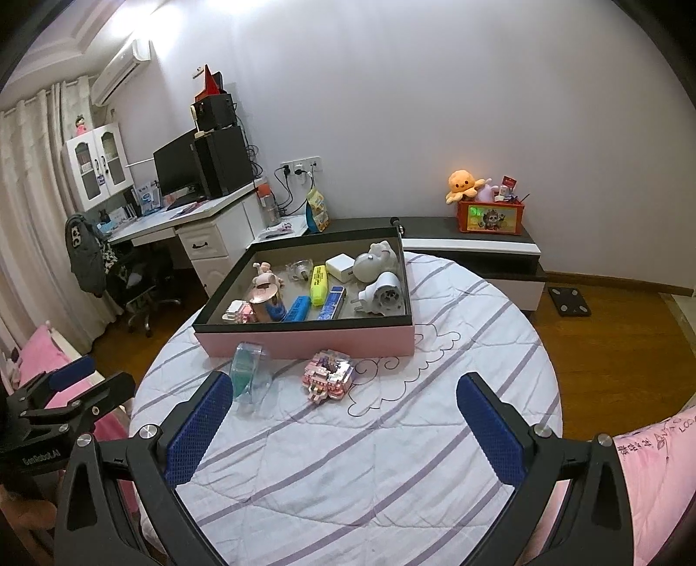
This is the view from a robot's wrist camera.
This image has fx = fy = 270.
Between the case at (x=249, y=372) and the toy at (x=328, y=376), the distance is 9 centimetres.
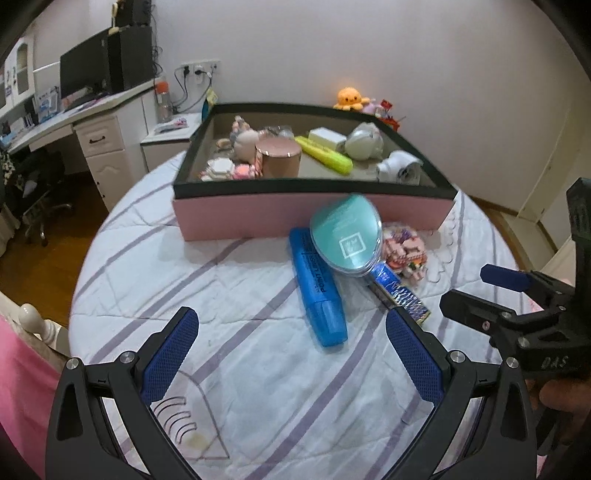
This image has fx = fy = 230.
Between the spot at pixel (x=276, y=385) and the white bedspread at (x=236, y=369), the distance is 3 centimetres.
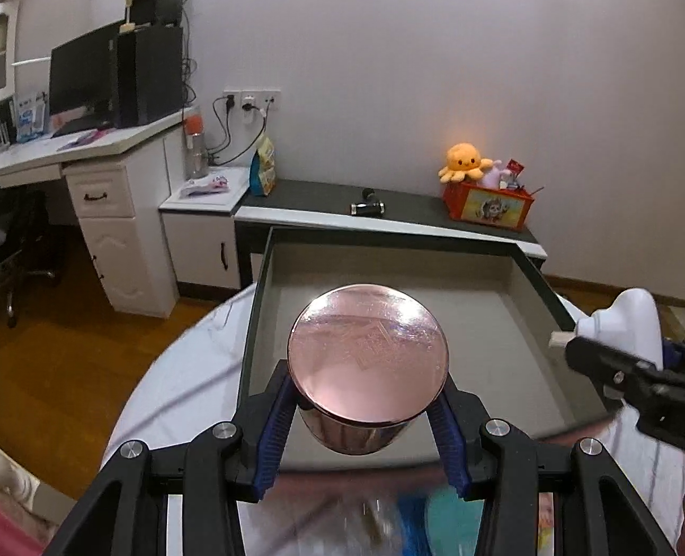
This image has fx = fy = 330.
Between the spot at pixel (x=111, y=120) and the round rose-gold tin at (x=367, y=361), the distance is 140 centimetres.
